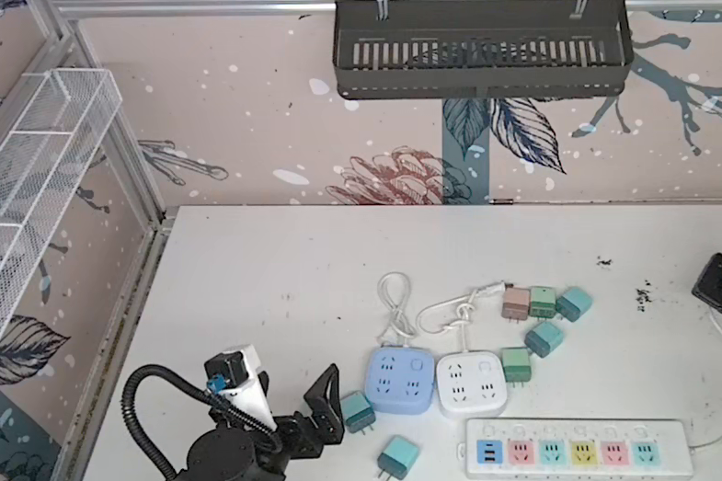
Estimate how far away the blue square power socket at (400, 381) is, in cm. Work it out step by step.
Real size ≈ 10.3 cm
Opposite edges: (364, 381), (435, 381)
Size in pixels = 435 - 364 = 71 px
Focal length ≈ 670 px
Depth = focal length × real size / size in pixels = 670 × 10.3 / 71 = 97.2 cm
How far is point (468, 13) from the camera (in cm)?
93.9
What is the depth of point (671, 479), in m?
0.893
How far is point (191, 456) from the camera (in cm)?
58.4
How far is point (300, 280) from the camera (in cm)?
112.9
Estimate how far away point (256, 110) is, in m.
1.128
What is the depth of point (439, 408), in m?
0.964
